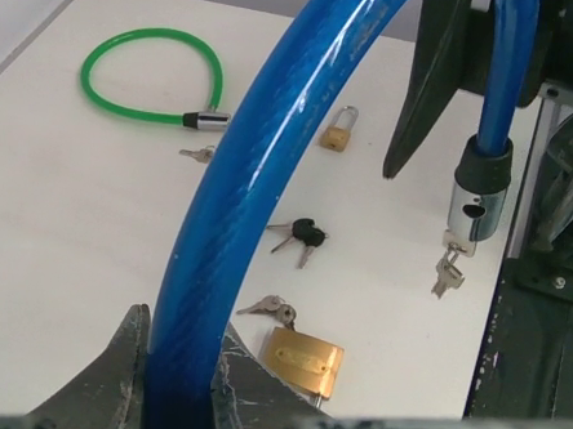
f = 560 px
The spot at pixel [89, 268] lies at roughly 23 in from the camera.
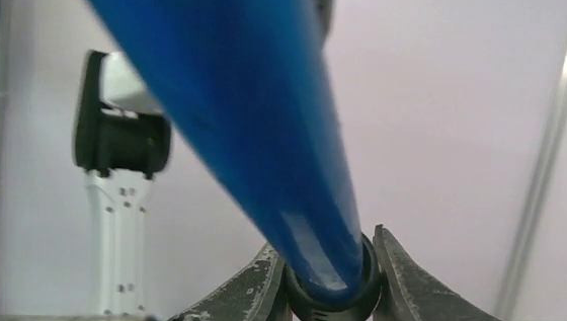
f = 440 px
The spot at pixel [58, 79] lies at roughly 29 in from the camera.
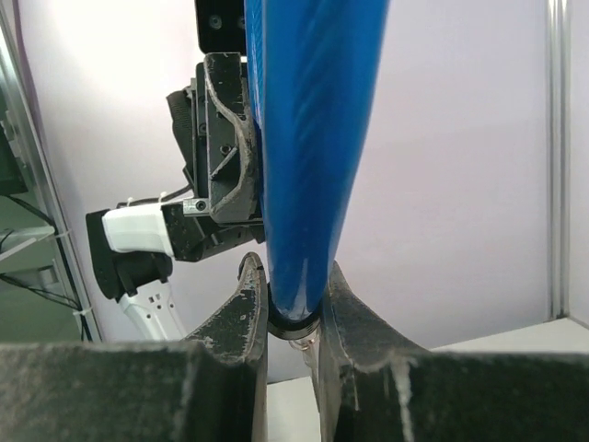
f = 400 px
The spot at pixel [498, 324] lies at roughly 36 in from the camera.
